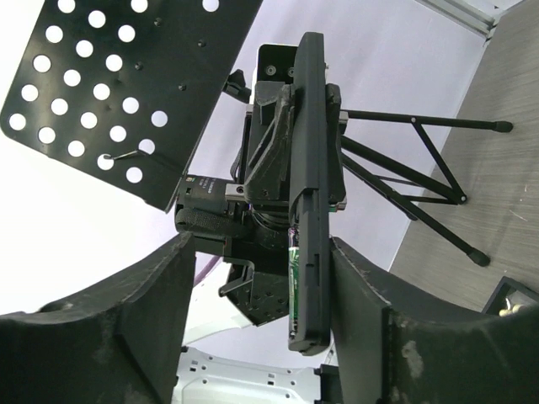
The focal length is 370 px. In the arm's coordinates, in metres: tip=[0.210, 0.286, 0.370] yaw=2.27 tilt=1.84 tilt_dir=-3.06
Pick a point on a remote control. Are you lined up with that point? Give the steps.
Remote control: at (309, 168)
Spot straight below the gripper: right of the image
Offset right in the image ≈ 0.036 m, ignoring height (the point only appears left of the landing spot because of the viewpoint)
Offset up in the image ≈ 0.000 m
Image right, in the arm's axes = (cos(yaw), sin(yaw)) = (cos(2.27), sin(2.27)) = (-0.644, 0.765)
Image up, in the arm's axes = (-sin(yaw), cos(yaw)) = (-0.765, -0.644)
Move = offset right * image right + offset up * image up = 0.036 * (-0.644, 0.765) + 0.000 * (-0.765, -0.644) = (-0.023, 0.028) m
New position = tip + move = (0.210, 0.286) + (-0.023, 0.028) = (0.187, 0.314) m
Length of the move = sqrt((-0.023)^2 + 0.028^2) = 0.036 m
Lined up (within 0.02 m)? 0.036 >= 0.02, so no
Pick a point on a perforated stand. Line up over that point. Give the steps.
Perforated stand: at (117, 84)
Spot straight below the gripper: right of the image
Offset right in the image ≈ 0.003 m
Offset up in the image ≈ 0.372 m
Image right, in the arm's axes = (cos(yaw), sin(yaw)) = (cos(2.27), sin(2.27)) = (-0.644, 0.765)
Image up, in the arm's axes = (-sin(yaw), cos(yaw)) = (-0.765, -0.644)
Move = offset right * image right + offset up * image up = 0.003 * (-0.644, 0.765) + 0.372 * (-0.765, -0.644) = (-0.287, -0.237) m
New position = tip + move = (0.210, 0.286) + (-0.287, -0.237) = (-0.077, 0.049) m
Length of the move = sqrt((-0.287)^2 + (-0.237)^2) = 0.372 m
Lined up already (within 0.02 m)? 0.372 >= 0.02, so no
